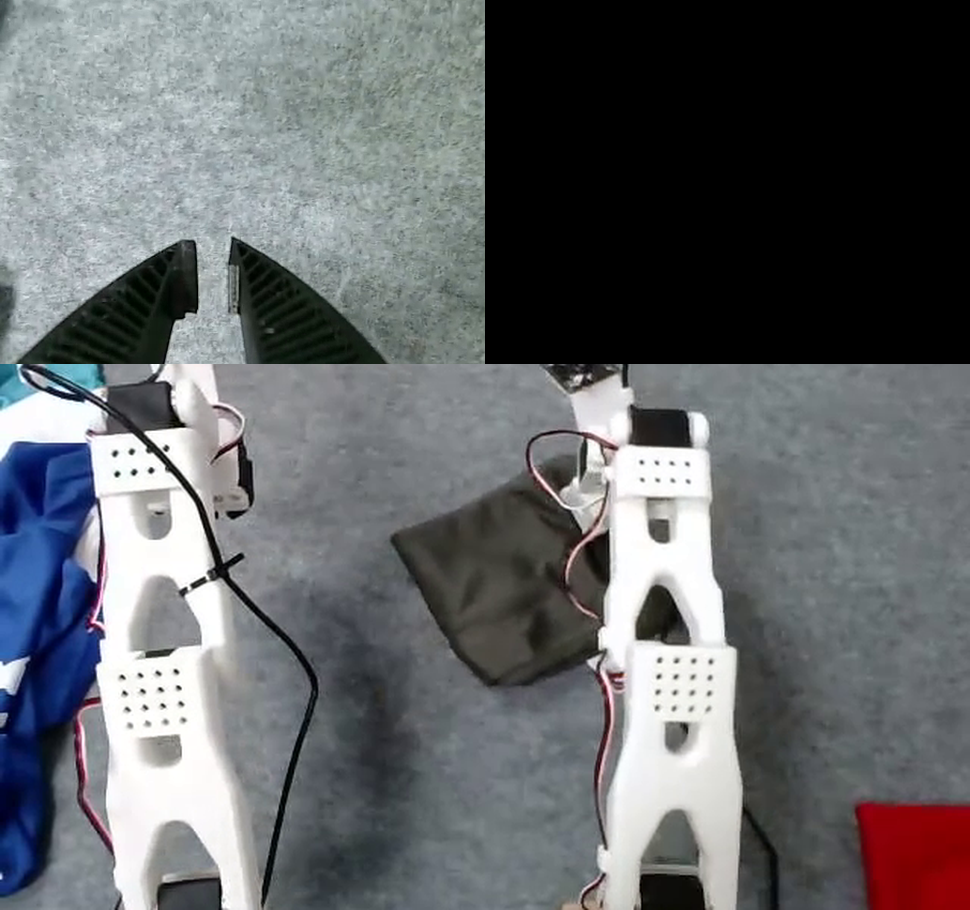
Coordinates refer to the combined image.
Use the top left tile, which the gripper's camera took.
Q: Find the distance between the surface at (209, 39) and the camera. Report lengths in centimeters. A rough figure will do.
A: 17 cm
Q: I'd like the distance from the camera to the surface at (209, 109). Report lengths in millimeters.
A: 177 mm
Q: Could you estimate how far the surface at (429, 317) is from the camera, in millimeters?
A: 199 mm
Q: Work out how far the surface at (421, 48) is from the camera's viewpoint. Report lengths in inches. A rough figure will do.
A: 7 in
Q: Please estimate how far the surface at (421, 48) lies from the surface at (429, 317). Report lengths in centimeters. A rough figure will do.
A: 10 cm
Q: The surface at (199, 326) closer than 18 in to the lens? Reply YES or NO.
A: YES
